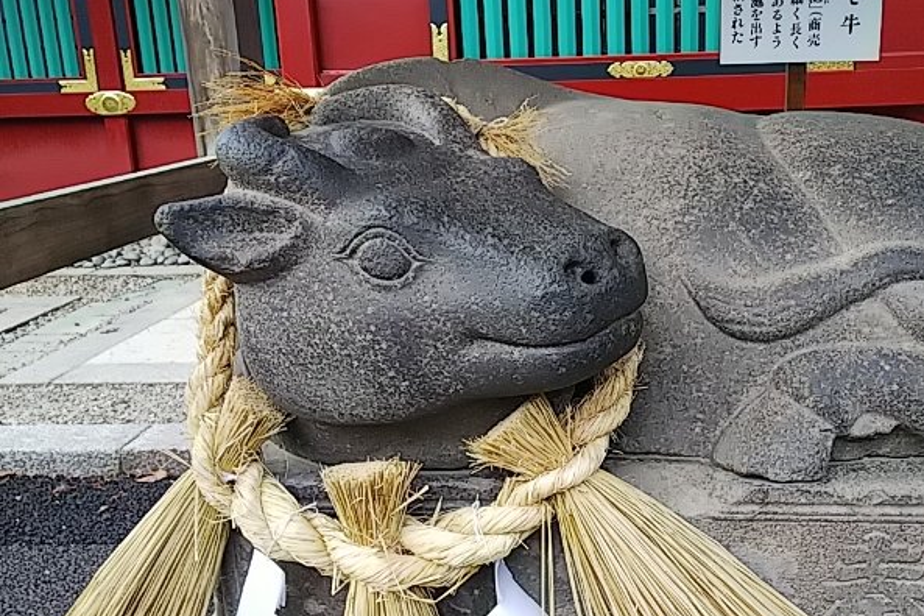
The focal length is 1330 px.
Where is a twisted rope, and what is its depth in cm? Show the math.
Location: (317, 532)
Edge pixels: (192, 448), (550, 507)
Size in pixels = √((550 − 192)² + (507 − 448)²) = 363 px
Real size ≈ 36.7 cm
Depth = focal length × real size ÷ size in pixels = 1330 × 36.7 ÷ 363 = 134.5 cm
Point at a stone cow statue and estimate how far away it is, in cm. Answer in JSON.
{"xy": [720, 239], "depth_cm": 142.9}
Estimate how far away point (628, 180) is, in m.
1.479
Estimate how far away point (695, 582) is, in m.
1.337
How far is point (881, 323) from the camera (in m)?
1.394
